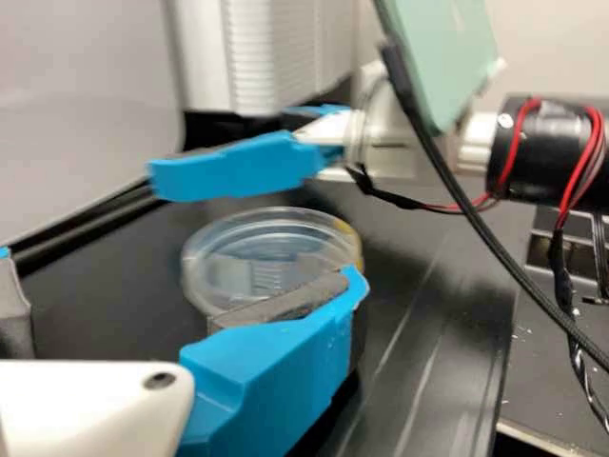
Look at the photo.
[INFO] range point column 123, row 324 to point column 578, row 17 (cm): 63
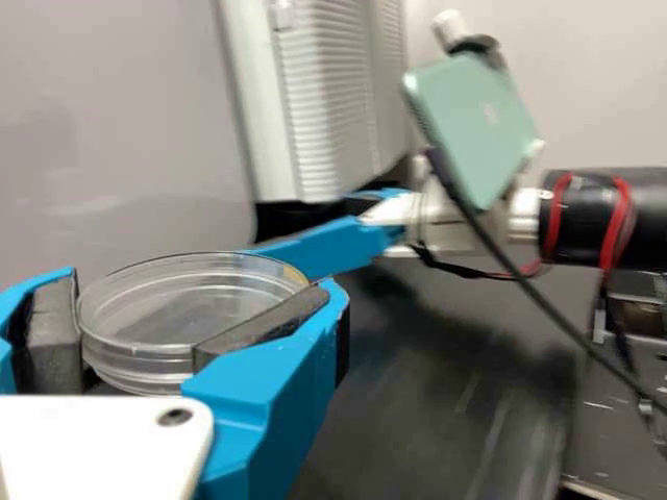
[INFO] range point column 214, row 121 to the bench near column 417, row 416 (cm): 29
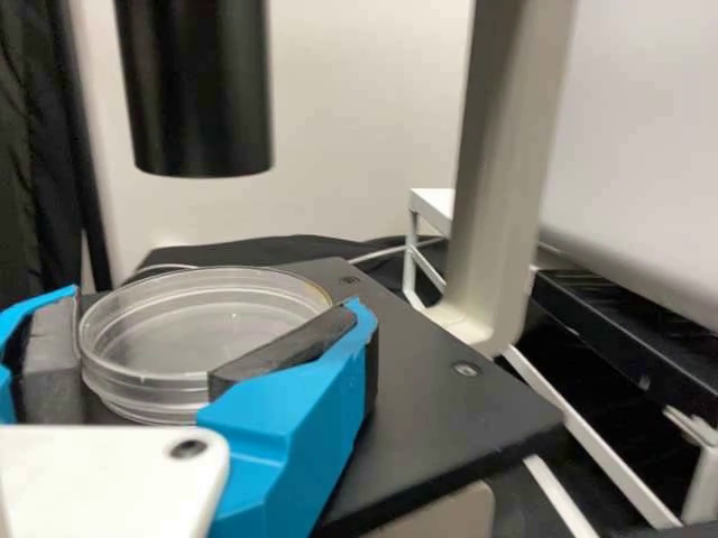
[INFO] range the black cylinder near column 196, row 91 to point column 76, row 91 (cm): 72
